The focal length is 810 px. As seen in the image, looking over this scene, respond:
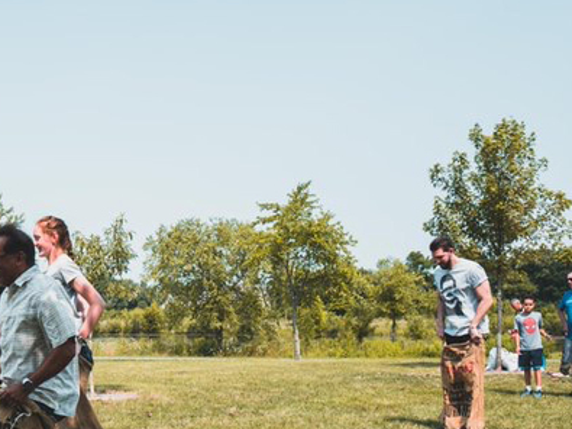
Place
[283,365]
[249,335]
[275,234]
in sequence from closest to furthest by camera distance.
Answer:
[283,365], [275,234], [249,335]

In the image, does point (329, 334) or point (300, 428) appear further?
point (329, 334)

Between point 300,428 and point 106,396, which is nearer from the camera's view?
point 300,428

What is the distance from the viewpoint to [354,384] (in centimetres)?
1879

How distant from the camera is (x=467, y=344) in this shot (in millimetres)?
10013

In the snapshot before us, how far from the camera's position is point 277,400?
14.6 m

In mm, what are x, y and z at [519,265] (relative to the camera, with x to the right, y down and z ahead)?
(7040, 1693, 28293)

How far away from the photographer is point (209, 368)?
91.0 feet

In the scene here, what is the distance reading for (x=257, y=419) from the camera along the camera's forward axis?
11682 mm

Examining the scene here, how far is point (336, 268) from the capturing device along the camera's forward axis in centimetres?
4199

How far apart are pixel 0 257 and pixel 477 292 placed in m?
6.53

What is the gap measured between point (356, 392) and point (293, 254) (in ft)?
78.1

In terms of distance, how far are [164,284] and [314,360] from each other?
76.2 feet

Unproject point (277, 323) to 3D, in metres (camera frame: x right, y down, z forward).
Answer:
(-0.78, 7.28, 54.73)

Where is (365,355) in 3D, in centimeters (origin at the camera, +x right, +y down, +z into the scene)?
(372, 719, 4286)

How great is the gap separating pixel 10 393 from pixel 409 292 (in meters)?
64.5

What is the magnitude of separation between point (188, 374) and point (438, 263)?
582 inches

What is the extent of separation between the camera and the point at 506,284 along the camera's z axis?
29.0 meters

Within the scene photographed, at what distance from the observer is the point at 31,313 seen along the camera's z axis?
15.7 feet

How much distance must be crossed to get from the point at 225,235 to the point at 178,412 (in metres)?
45.1

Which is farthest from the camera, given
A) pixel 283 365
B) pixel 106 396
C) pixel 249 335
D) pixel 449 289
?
pixel 249 335

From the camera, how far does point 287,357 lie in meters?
43.6

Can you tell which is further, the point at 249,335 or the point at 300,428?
the point at 249,335
